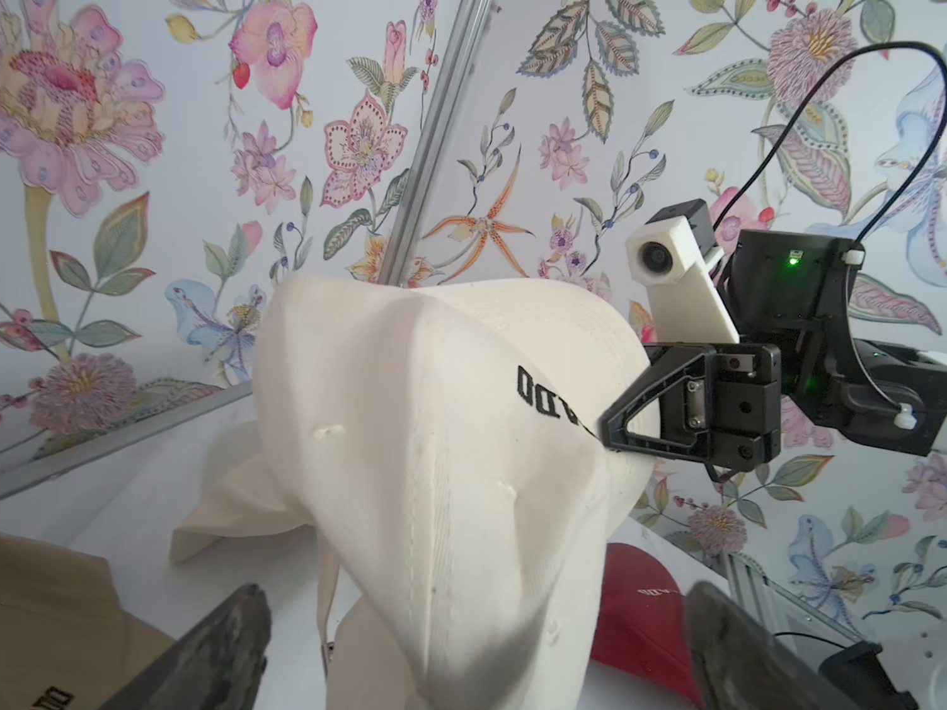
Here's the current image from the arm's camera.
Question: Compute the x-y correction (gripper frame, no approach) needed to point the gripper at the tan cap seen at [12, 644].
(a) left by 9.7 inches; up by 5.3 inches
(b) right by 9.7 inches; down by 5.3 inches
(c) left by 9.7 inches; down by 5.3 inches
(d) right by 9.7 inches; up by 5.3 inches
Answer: c

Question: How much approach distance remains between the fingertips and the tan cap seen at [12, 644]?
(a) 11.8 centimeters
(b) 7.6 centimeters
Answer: b

